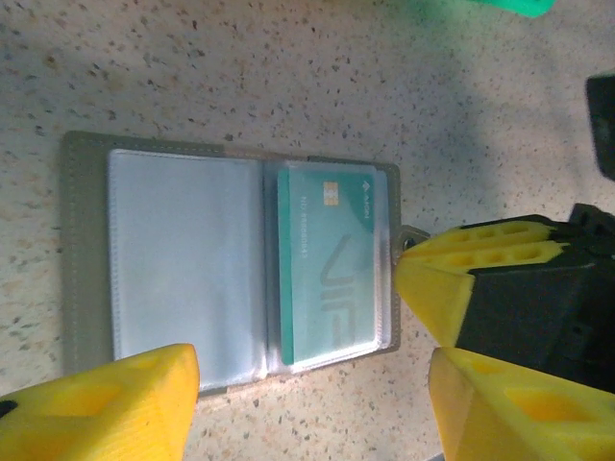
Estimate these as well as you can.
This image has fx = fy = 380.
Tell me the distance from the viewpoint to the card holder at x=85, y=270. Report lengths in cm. 13.2 cm
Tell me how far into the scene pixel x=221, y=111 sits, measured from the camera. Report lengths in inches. 6.4 in
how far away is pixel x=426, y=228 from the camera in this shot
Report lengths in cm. 22.5 cm
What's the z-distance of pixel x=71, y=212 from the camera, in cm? 13.2 cm
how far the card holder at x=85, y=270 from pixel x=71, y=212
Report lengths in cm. 2.1 cm
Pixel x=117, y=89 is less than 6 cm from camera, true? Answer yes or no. no
